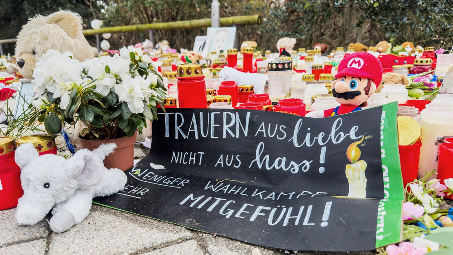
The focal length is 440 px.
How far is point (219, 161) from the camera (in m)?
1.05
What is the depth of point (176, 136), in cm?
112.3
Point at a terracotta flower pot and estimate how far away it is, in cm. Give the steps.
Pixel: (118, 154)
Opposite edges: (80, 142), (133, 156)
Size in the image = √((133 - 80)² + (156 - 142)²) = 55 px
Physical size ≈ 13.4 cm
Distance from the camera = focal length × physical size / size in the image = 440 × 13.4 / 55 = 107.2 cm
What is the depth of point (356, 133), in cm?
89.6
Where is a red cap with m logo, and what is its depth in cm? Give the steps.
Pixel: (361, 67)
Opposite edges: (339, 64), (382, 69)
Size in the image = √((382 - 339)² + (69 - 64)²) = 43 px
Physical size ≈ 9.1 cm
Distance from the camera = focal length × physical size / size in the image = 440 × 9.1 / 43 = 93.1 cm
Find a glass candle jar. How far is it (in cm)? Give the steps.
Pixel: (191, 86)
Opposite edges: (188, 63), (194, 108)
Size in the image = √((194 - 188)² + (108 - 63)²) = 45 px
Physical size ≈ 11.6 cm
Distance from the camera = focal length × physical size / size in the image = 440 × 11.6 / 45 = 113.4 cm
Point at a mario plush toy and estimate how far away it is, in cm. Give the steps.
Pixel: (355, 82)
Opposite edges: (334, 115), (371, 55)
Size in the image = √((371 - 334)² + (115 - 55)²) = 70 px
Physical size ≈ 15.1 cm
Distance from the camera = focal length × physical size / size in the image = 440 × 15.1 / 70 = 94.9 cm
